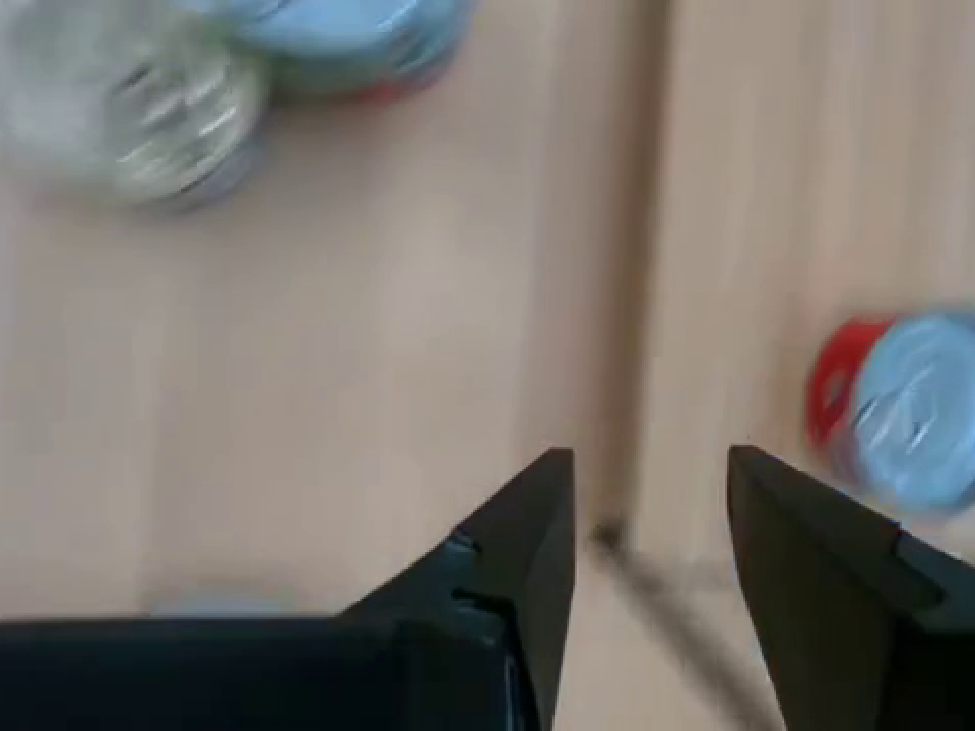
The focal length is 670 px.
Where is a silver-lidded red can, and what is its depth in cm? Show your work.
Location: (915, 405)
Edge pixels: (913, 313), (913, 512)
Apparent span = 512 - 313 = 199 px
Real span ≈ 7.8 cm
Distance from the camera = focal length × real span / apparent span = 670 × 7.8 / 199 = 26.3 cm
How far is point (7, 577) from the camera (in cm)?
24.2
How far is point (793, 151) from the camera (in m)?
0.274
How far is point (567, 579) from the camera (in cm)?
9.4
